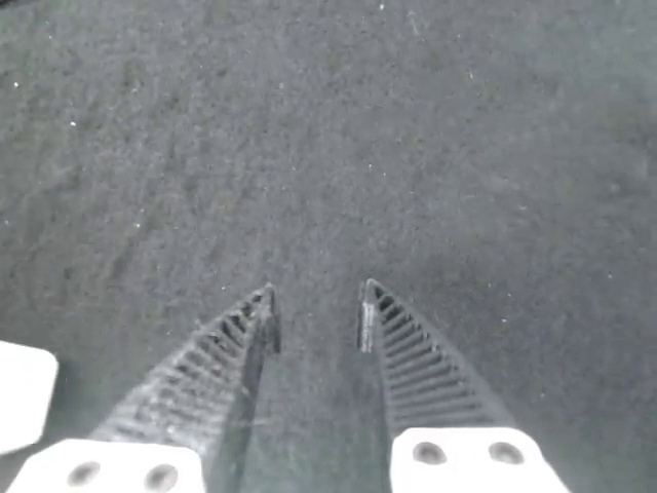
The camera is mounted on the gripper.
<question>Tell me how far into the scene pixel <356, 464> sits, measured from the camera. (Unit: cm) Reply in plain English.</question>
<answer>Along the camera's viewing axis, pixel <356, 464> is 14.8 centimeters out.</answer>
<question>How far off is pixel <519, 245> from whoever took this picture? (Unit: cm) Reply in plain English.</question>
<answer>The camera sees pixel <519, 245> at a depth of 15.5 centimeters.</answer>
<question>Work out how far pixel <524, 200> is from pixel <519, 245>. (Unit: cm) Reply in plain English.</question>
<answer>Pixel <524, 200> and pixel <519, 245> sit about 1.5 centimeters from each other.</answer>
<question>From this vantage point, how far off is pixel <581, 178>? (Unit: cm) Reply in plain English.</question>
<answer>The camera sees pixel <581, 178> at a depth of 15.6 centimeters.</answer>
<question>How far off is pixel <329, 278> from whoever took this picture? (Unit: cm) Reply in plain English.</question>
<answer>In this image, the depth of pixel <329, 278> is roughly 15.8 centimeters.</answer>
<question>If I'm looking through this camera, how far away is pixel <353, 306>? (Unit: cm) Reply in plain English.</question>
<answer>Looking through the camera, pixel <353, 306> is about 15.6 centimeters away.</answer>
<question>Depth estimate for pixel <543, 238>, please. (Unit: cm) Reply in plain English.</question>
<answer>Pixel <543, 238> lies at roughly 15.5 centimeters from the camera.</answer>
